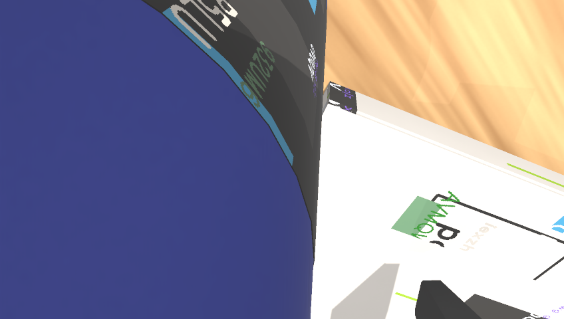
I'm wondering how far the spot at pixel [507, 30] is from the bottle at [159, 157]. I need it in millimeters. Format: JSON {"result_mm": 126}
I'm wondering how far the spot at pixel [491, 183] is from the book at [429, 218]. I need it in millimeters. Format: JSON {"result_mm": 24}
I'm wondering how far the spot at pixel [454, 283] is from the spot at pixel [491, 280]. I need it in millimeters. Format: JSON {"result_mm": 14}
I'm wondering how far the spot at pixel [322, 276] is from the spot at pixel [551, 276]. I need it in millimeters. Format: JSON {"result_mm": 91}
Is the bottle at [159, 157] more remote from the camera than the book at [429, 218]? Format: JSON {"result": false}
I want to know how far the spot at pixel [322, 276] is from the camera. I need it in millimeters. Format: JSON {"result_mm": 165}
